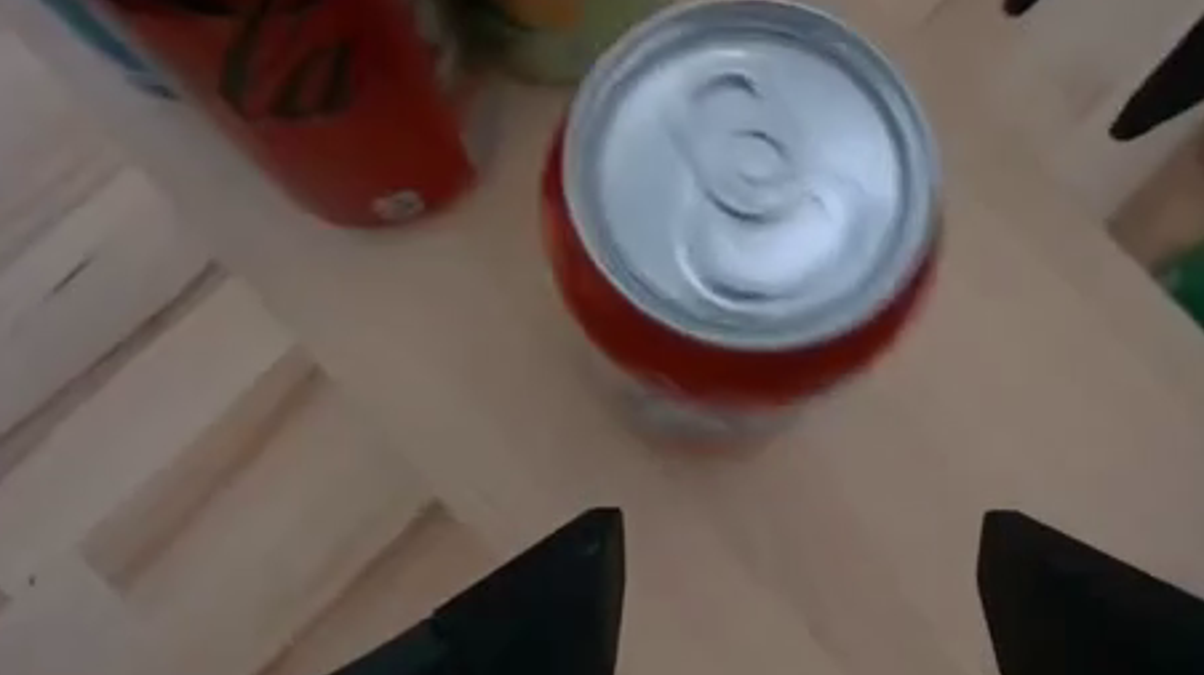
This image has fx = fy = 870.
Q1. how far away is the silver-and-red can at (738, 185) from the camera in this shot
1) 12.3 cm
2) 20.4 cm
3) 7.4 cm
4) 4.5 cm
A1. 1

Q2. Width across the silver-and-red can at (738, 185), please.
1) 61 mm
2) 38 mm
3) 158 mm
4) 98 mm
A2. 1

